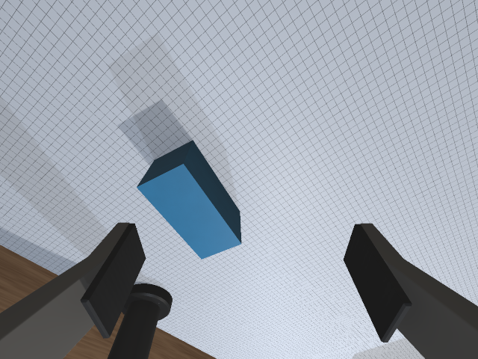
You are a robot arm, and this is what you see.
To grasp the block located at (193, 200), the jaws have to slide left.
In the comparison of pixel (284, 137) and pixel (48, 139), the gripper's nearest is pixel (284, 137).
Lining my fingers up with pixel (39, 229) takes a sideways move of 292 mm left.
The along-axis distance from the fingertips to the block located at (193, 200) works out to 124 mm.
Seen from the camera, pixel (39, 229) lies at a depth of 329 mm.
